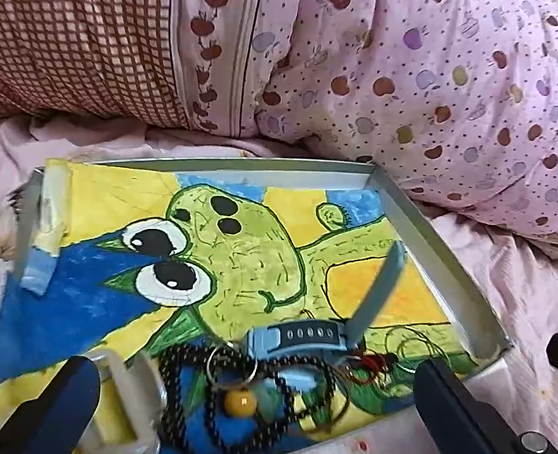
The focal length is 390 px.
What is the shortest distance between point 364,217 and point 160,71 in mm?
245

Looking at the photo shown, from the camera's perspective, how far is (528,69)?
0.329m

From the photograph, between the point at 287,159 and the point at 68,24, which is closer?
the point at 68,24

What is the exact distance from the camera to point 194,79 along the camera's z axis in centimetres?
32.6

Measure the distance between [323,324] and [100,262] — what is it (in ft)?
0.537

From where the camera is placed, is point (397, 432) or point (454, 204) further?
point (454, 204)

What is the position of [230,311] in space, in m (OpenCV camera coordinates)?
(-0.034, 0.058, 0.264)

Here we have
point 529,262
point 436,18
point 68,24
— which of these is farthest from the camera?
point 529,262

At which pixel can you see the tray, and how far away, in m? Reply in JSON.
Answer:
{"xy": [447, 253], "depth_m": 0.344}

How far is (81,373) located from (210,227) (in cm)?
23.2

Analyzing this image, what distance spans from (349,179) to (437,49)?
16.8 centimetres

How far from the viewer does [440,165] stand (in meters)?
0.382

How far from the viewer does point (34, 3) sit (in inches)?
9.05

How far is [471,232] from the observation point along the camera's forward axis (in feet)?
1.511

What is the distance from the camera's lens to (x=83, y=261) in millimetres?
256

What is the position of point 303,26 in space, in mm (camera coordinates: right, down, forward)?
(22, -173, 304)

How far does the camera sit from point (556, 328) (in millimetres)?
351

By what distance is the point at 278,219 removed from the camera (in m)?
0.350
